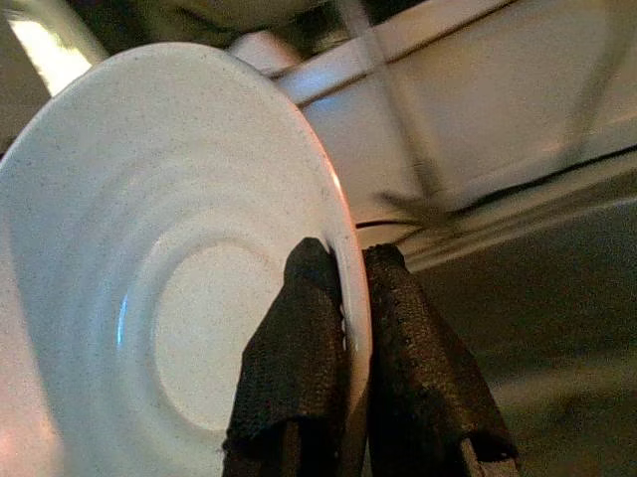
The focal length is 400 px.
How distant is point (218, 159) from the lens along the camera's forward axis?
5.08 inches

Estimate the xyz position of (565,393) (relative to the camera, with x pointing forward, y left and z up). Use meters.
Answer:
(0.398, -0.247, -0.160)

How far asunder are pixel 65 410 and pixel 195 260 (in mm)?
75

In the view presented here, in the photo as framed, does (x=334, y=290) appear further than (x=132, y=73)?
No

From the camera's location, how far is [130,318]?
6.09 inches

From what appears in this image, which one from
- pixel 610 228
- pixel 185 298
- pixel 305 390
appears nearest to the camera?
pixel 305 390

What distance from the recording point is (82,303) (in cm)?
15.5

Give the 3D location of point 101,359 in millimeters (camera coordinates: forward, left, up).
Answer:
(152, 84, -48)

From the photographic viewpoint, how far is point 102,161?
0.145 meters

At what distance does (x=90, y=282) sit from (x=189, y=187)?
0.058 m

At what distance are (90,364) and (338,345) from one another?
0.425 ft

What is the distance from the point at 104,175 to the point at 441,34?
39.0 cm

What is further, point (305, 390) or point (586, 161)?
point (586, 161)

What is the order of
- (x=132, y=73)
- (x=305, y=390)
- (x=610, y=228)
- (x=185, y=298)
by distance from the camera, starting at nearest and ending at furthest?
1. (x=305, y=390)
2. (x=132, y=73)
3. (x=185, y=298)
4. (x=610, y=228)

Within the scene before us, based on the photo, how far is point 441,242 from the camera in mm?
441

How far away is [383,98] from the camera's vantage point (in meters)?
0.446

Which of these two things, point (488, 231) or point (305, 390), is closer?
point (305, 390)

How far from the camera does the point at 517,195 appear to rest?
460 millimetres

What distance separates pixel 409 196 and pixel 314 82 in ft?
0.557

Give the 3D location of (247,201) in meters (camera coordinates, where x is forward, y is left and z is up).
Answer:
(0.128, 0.023, 0.010)

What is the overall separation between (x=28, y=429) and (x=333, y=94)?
404 mm

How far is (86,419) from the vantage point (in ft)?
0.480

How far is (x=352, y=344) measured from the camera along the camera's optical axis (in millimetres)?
67
